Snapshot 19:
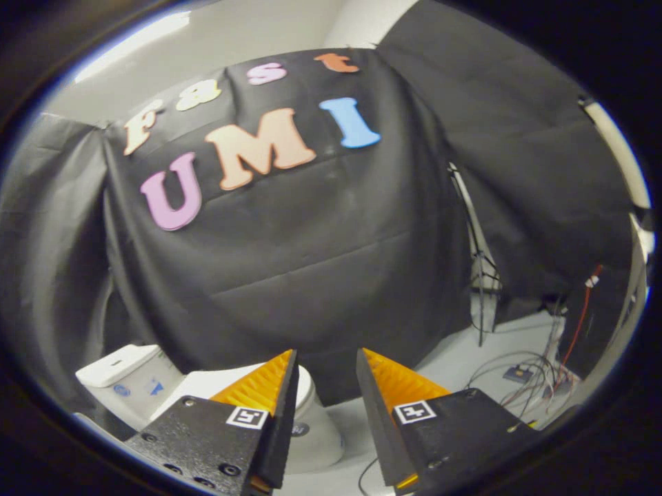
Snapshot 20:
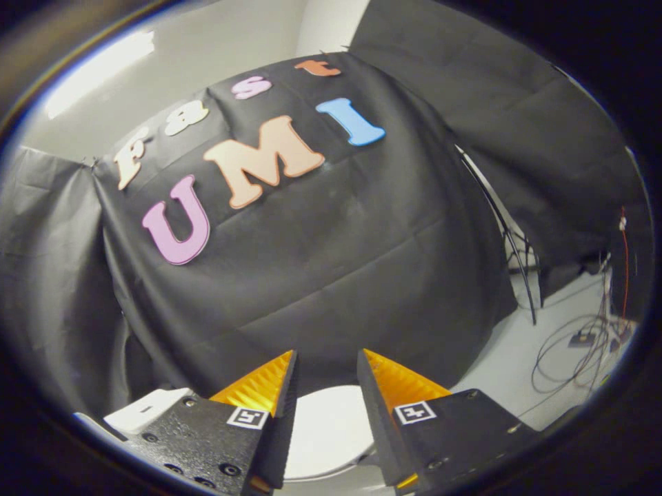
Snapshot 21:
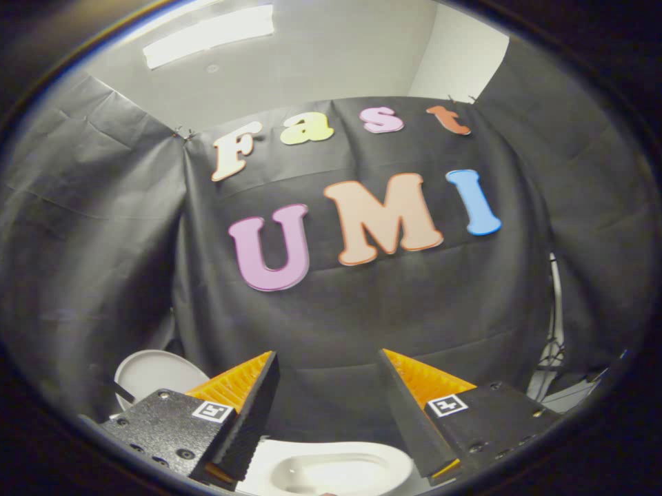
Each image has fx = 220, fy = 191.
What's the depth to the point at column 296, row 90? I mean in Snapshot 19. about 28.7 in
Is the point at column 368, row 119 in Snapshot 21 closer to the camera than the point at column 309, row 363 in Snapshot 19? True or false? false
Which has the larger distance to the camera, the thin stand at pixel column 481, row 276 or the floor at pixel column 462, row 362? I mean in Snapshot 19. the thin stand
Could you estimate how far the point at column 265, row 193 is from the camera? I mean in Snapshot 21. about 30.8 in
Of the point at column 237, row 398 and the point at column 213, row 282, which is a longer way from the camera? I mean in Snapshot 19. the point at column 213, row 282
